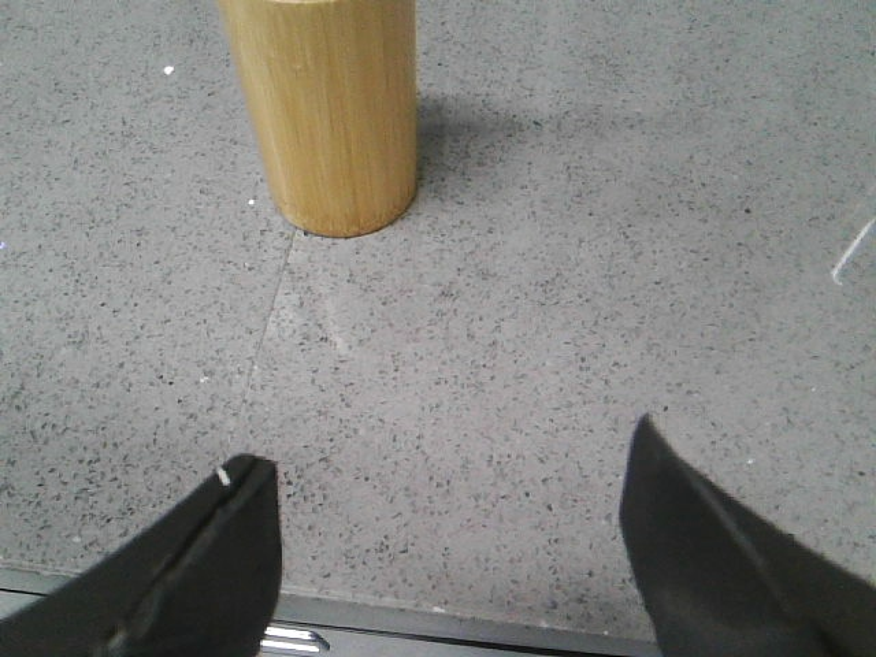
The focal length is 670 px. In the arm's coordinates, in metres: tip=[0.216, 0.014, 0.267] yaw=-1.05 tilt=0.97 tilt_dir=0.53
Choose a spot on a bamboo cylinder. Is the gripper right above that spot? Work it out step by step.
Bamboo cylinder: pixel (326, 67)
Going straight down, the gripper lands at: (460, 652)
Gap right in the image ≈ -0.046 m
Gap up in the image ≈ 0.191 m
Image right, in the arm's axes = (cos(yaw), sin(yaw)) = (cos(-1.05), sin(-1.05)) = (0.498, -0.867)
Image up, in the arm's axes = (-sin(yaw), cos(yaw)) = (0.867, 0.498)
Move = gap right × image right + gap up × image up = -0.046 × (0.498, -0.867) + 0.191 × (0.867, 0.498) = (0.143, 0.135) m
Target = tip + move = (0.216, 0.014) + (0.143, 0.135) = (0.359, 0.149) m
Distance to move = √(0.143² + 0.135²) = 0.197 m
Lined up (within 0.02 m)? 0.197 ≥ 0.02, so no
